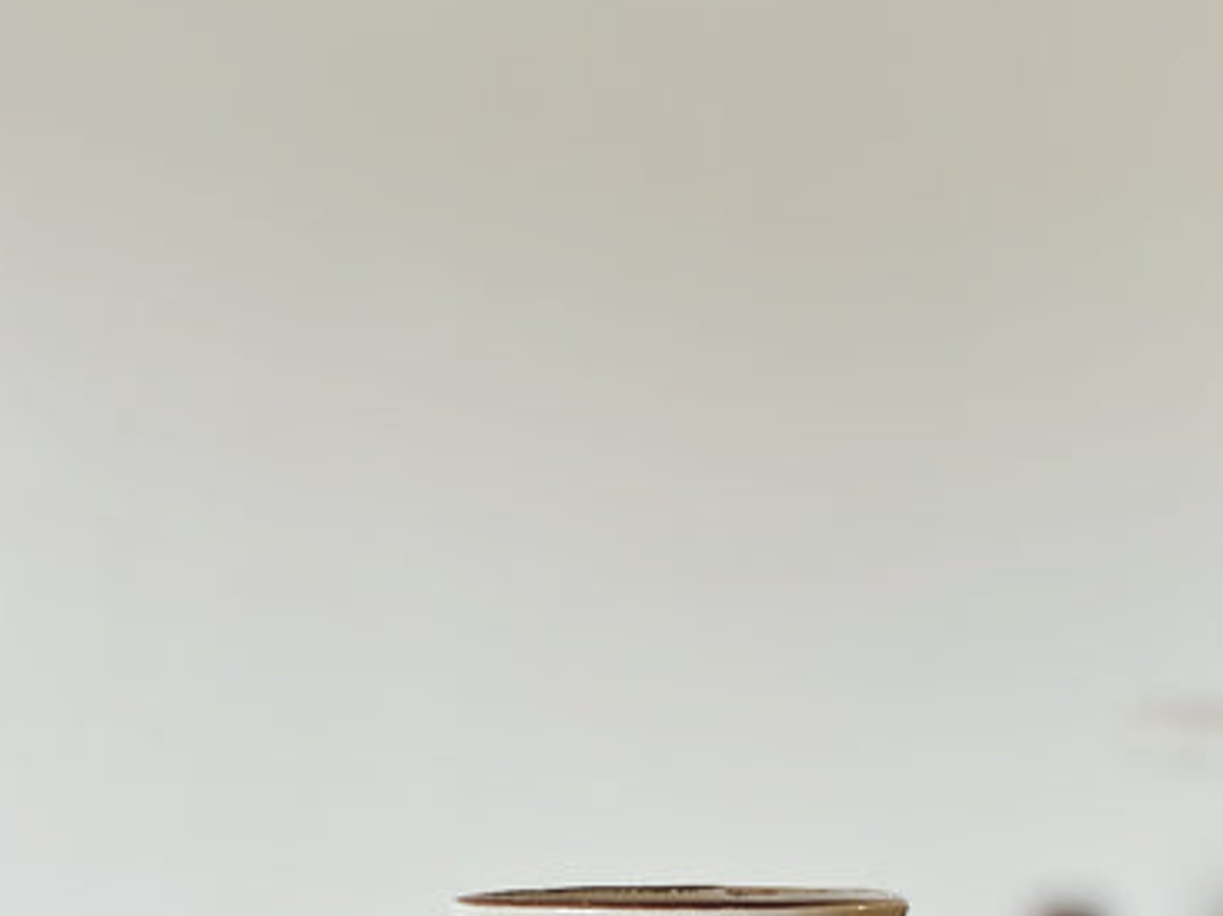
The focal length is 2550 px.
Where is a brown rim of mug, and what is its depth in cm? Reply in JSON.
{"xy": [683, 897], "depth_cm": 47.1}
